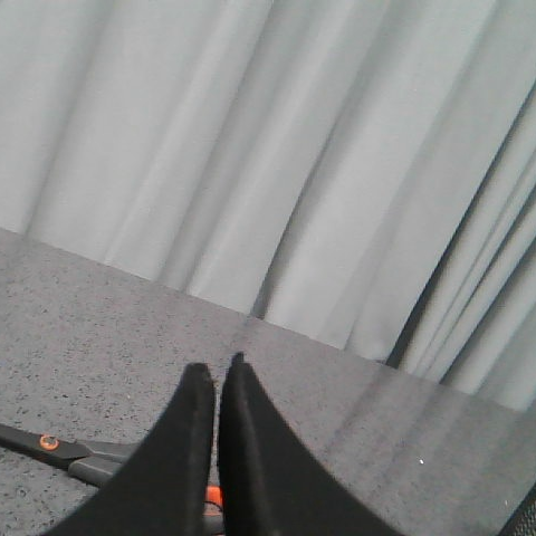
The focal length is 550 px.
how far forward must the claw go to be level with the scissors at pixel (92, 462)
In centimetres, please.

15.3cm along the approach axis.

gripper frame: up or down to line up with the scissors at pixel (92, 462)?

Shift down.

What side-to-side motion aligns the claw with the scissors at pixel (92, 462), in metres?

Best guess: 0.070m left.

